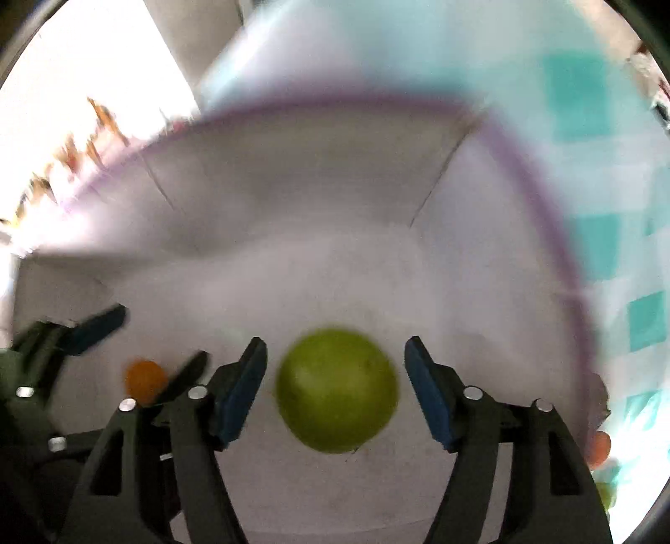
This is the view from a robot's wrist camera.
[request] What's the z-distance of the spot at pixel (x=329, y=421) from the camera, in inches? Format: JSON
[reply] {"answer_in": 3.5}
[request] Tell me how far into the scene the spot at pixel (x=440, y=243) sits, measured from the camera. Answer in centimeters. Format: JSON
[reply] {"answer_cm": 16.7}
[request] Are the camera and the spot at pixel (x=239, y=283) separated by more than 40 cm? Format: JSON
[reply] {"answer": false}
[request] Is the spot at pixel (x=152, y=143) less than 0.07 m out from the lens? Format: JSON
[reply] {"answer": false}
